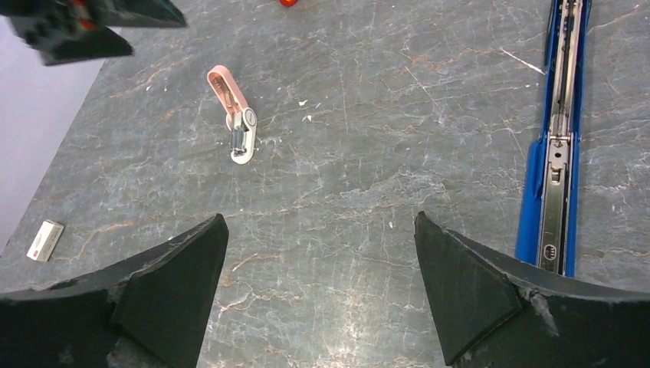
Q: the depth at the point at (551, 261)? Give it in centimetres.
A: The point at (551, 261) sits about 21 centimetres away.
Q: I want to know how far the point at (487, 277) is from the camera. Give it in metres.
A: Close to 0.08 metres.
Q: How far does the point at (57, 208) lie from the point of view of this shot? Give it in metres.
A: 0.53 metres or so.
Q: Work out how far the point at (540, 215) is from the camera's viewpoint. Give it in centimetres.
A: Around 23 centimetres.
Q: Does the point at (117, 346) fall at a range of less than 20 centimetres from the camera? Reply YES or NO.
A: YES.
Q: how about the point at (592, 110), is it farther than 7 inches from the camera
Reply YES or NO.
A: YES.
